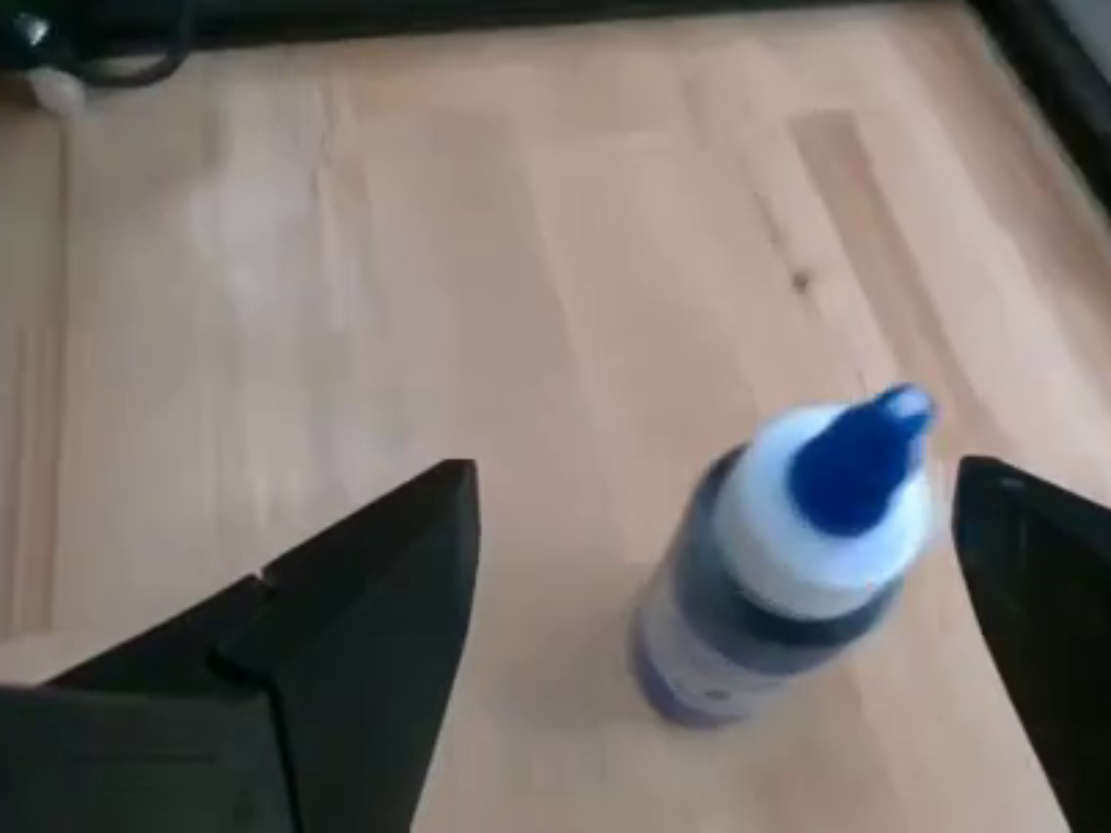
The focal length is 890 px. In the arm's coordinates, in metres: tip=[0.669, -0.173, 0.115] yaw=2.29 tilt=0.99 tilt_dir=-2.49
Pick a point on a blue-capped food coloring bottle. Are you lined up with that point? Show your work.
Blue-capped food coloring bottle: pixel (787, 556)
Spot straight below the gripper: (684, 606)
Gap right in the image ≈ 0.010 m
Gap up in the image ≈ -0.002 m
Image right, in the arm's axes = (cos(yaw), sin(yaw)) = (cos(2.29), sin(2.29)) = (-0.659, 0.752)
Image up, in the arm's axes = (-sin(yaw), cos(yaw)) = (-0.752, -0.659)
Move = gap right × image right + gap up × image up = 0.010 × (-0.659, 0.752) + (-0.002) × (-0.752, -0.659) = (-0.005, 0.009) m
Goal = tip + move = (0.669, -0.173) + (-0.005, 0.009) = (0.664, -0.164) m
Distance to move = √((-0.005)² + 0.009²) = 0.010 m
Lined up (within 0.02 m)? 0.010 < 0.02, so yes
